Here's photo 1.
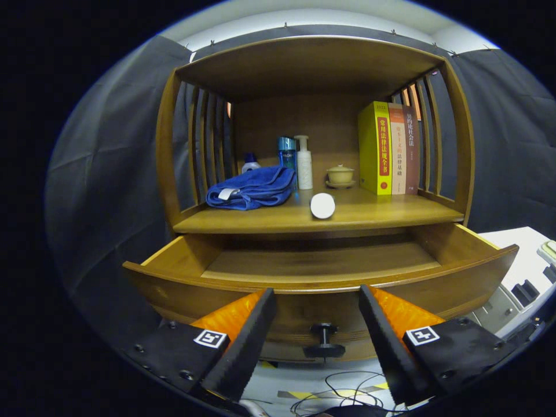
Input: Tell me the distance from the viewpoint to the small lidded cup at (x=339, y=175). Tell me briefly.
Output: About 21.0 inches from the camera.
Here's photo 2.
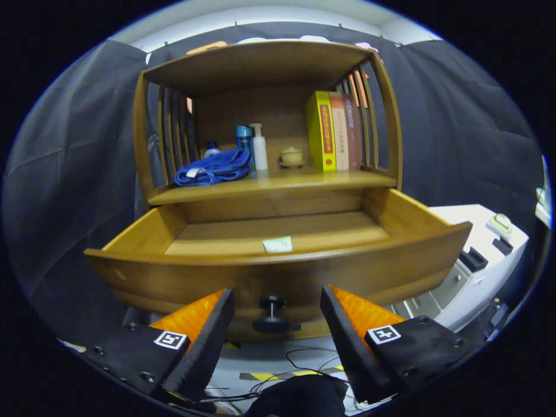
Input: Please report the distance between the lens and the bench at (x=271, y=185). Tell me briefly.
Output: Roughly 15.1 inches from the viewpoint.
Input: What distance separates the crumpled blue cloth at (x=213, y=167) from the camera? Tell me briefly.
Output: Approximately 18.4 inches.
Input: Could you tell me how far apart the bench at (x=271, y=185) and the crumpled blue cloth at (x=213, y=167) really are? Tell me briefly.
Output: Around 7.4 inches.
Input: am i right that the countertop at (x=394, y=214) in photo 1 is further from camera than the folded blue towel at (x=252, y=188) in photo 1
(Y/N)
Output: N
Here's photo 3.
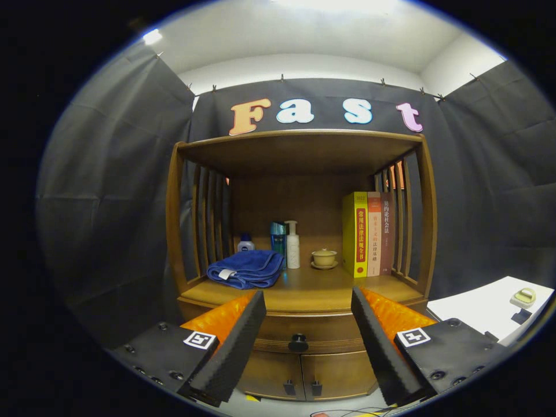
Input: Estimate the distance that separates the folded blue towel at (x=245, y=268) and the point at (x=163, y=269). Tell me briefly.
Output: Somewhere around 28.2 inches.
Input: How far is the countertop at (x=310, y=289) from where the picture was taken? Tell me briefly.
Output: 17.1 inches or so.
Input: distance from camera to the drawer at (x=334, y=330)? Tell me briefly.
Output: About 11.9 inches from the camera.
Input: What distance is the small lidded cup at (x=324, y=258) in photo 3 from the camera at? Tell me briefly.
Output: Maybe 23.9 inches.
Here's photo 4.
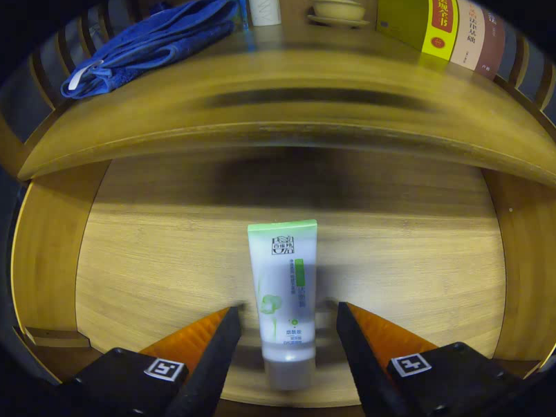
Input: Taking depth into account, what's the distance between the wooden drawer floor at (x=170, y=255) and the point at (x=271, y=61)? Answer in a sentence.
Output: It's about 7.8 inches.
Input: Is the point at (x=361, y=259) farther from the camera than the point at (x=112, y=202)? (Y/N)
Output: N
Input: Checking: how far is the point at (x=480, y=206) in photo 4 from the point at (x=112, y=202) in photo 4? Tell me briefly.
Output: 16.9 inches or so.
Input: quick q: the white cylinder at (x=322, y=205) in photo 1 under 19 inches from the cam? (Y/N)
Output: Y
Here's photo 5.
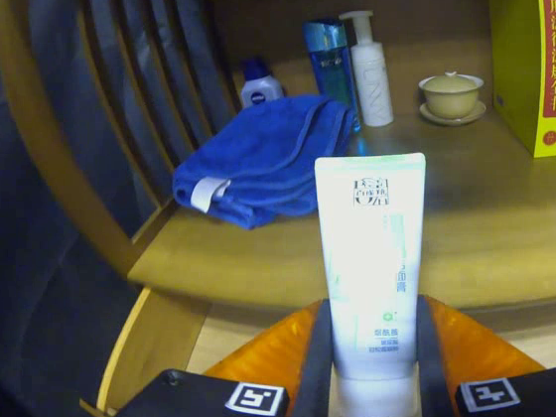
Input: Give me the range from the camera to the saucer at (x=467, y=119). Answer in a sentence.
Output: I'd estimate 14.3 inches.
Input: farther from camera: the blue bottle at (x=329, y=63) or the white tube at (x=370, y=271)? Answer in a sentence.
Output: The blue bottle is more distant.
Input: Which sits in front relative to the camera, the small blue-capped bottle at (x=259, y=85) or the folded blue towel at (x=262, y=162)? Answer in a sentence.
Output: Pretty sure it's the folded blue towel.
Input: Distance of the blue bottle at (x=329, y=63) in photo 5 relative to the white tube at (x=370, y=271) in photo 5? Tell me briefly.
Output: Around 14.4 inches.
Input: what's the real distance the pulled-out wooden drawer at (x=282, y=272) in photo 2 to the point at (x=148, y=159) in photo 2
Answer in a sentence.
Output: It's about 17.2 inches.
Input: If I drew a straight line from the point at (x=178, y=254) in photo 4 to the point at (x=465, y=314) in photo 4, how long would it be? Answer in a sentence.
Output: I get 10.8 inches.
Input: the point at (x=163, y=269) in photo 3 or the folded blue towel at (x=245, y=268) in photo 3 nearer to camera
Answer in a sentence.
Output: Pretty sure it's the folded blue towel at (x=245, y=268) in photo 3.
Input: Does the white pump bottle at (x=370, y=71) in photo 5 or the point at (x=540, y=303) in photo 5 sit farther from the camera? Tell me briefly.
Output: The white pump bottle at (x=370, y=71) in photo 5, I'd say.
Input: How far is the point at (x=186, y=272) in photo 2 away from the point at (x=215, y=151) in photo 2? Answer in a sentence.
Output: I get 24.4 inches.
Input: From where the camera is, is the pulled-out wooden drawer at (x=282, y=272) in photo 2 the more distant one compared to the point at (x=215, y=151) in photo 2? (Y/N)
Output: N
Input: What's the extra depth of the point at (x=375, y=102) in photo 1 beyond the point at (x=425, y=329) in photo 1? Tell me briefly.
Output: Something like 12.7 inches.
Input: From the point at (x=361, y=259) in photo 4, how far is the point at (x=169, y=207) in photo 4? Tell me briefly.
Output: 7.3 inches
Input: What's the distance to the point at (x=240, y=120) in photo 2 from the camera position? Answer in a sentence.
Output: I'd say 26.0 inches.
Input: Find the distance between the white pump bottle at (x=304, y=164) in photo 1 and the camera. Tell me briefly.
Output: Approximately 22.9 inches.
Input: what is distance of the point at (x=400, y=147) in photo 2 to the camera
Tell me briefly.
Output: 13.1 inches or so.
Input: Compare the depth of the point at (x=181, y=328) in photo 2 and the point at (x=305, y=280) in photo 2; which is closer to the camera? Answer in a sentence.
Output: That would be the point at (x=181, y=328) in photo 2.
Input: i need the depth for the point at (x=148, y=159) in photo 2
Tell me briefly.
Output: Somewhere near 14.6 inches.
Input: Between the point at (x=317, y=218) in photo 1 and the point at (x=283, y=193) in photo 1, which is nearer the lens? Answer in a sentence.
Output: The point at (x=317, y=218) in photo 1 is nearer the lens.
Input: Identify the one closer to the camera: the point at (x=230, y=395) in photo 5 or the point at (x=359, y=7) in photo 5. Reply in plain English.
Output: The point at (x=230, y=395) in photo 5, by the look of it.
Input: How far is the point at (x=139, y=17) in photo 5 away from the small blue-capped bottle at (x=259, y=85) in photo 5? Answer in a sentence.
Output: It comes to 9.0 inches.
